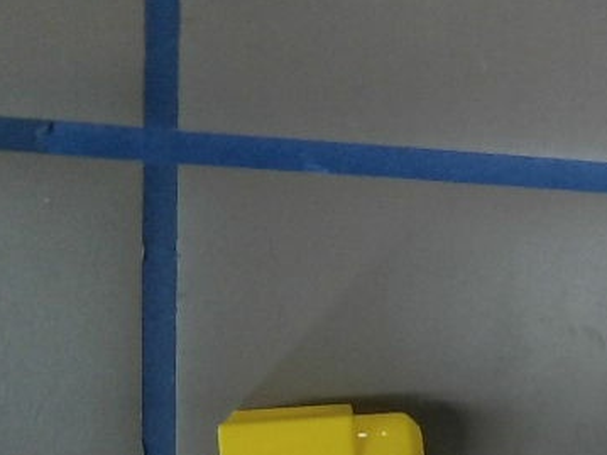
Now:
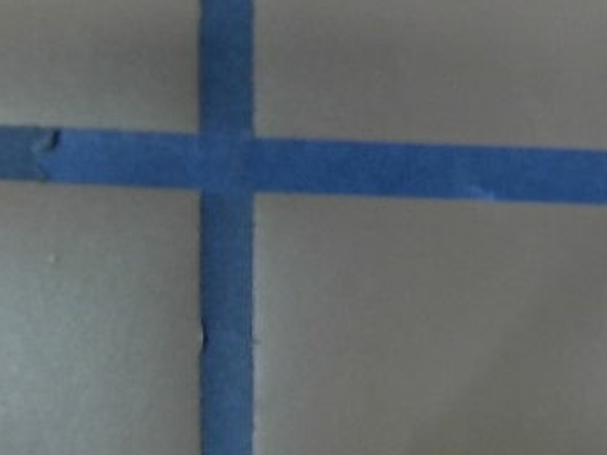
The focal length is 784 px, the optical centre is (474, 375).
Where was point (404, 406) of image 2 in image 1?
[273, 298]
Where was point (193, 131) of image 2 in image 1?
[140, 125]
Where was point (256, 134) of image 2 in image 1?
[179, 129]
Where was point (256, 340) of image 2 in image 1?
[178, 255]
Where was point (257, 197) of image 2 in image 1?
[180, 167]
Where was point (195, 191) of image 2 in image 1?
[140, 162]
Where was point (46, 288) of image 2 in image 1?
[42, 220]
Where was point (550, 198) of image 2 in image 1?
[361, 173]
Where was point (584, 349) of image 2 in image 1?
[383, 264]
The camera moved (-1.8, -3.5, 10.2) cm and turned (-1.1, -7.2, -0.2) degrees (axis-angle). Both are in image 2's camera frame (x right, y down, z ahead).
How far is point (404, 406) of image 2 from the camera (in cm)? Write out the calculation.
Match in image 1: (273, 298)
Lens distortion: small
With the camera's turn undone = (273, 298) rotated by (1.1, 7.2, 0.2) degrees = (375, 284)
Disparity in y = 284 − 406 = -122 px
Pixels from centre = 284 − 375 = -91 px
Depth = (focal length × move down − pixels from centre × move ahead) ÷ disparity = (784 × (-3.5) − (-91) × 10.2) ÷ (-122) = (-2744 − (-928.2)) ÷ (-122) = -1815.8 ÷ (-122) = 14.9 cm
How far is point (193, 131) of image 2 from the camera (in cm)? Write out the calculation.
Match in image 1: (140, 125)
Lens distortion: small
With the camera's turn undone = (140, 125) rotated by (1.1, 7.2, 0.2) degrees = (250, 119)
Disparity in x = 250 − 193 = 57 px
Pixels from centre = 250 − 474 = -224 px
Depth = (focal length × move right − pixels from centre × move ahead) ÷ disparity = (784 × (-1.8) − (-224) × 10.2) ÷ 57 = (-1411.2 − (-2284.8)) ÷ 57 = 873.6 ÷ 57 = 15.3 cm
